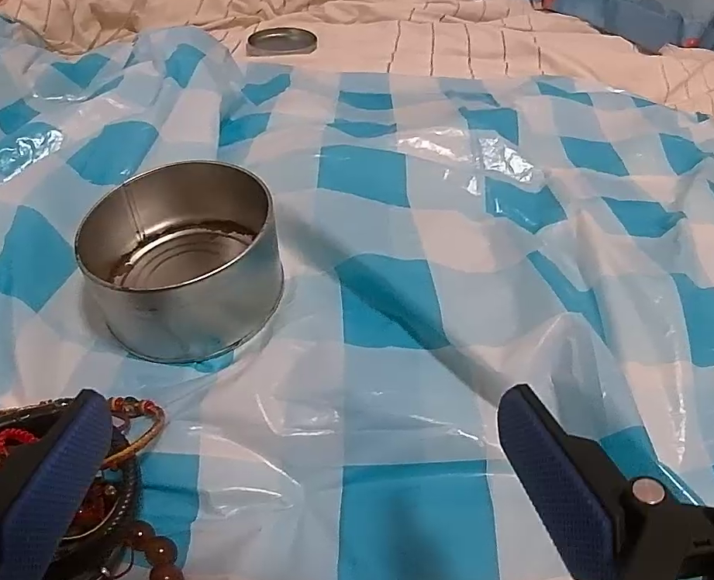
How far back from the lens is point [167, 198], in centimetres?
Point [167, 198] sits about 25.0 cm away.
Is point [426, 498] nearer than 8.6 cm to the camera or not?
No.
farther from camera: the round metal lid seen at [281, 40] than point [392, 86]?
Yes.
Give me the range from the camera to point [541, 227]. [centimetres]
The depth is 28.2 cm.
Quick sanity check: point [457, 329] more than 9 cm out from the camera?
Yes.
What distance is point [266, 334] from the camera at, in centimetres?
21.7 cm from the camera.
